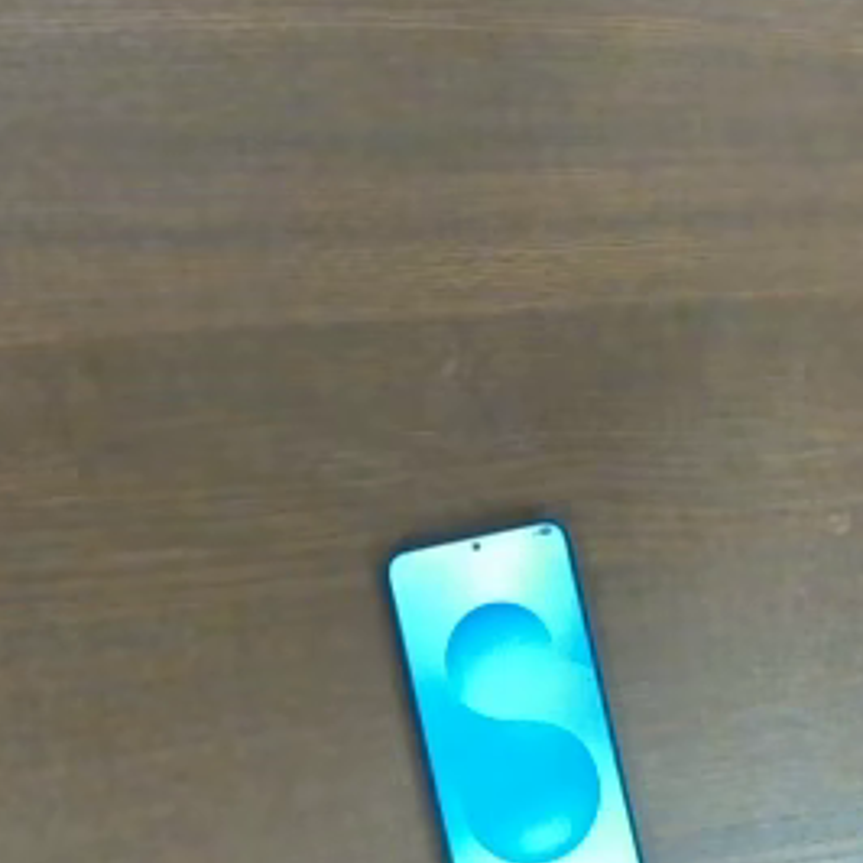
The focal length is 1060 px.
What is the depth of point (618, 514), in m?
0.439
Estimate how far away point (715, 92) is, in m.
0.468
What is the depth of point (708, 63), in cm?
46.9
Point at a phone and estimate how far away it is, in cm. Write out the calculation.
Position in the image: (498, 644)
Endpoints: (425, 755), (608, 714)
Apparent size = √((608 - 425)² + (755 - 714)²) = 188 px
True size ≈ 7.4 cm
Depth = focal length × true size / apparent size = 1060 × 7.4 / 188 = 41.7 cm
